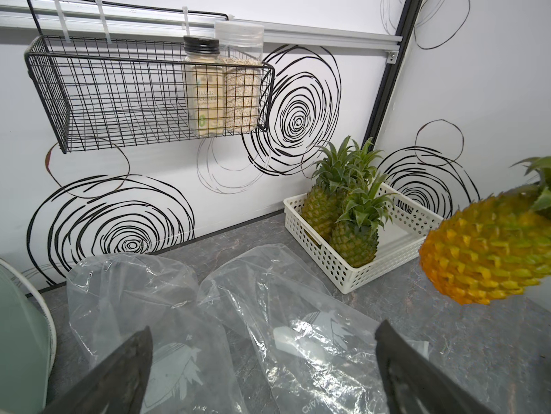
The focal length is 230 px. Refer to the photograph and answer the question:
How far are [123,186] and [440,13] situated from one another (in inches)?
32.95

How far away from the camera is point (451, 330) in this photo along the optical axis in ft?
1.502

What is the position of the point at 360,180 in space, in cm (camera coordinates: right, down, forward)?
(16.1, -4.6, 45.7)

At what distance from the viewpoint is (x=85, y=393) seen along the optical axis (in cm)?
6.0

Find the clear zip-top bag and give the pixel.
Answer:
(309, 340)

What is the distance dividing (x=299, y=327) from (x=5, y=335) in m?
0.410

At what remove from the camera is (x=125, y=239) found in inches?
19.85

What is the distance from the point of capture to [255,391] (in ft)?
1.117

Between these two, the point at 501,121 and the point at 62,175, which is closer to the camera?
the point at 62,175

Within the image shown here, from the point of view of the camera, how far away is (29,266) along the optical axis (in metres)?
0.414

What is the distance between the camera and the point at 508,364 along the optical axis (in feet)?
1.376

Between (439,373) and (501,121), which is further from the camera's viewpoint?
(501,121)

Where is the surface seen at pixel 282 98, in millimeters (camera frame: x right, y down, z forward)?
(14, -245, 564)

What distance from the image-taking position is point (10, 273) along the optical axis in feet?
1.019

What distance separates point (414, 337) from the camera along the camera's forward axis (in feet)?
1.433

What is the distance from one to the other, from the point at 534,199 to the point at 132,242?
0.652 m

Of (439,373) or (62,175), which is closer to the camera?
(439,373)

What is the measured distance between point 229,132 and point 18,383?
38.2 cm

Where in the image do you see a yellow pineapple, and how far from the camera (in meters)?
(491, 254), 0.254 meters
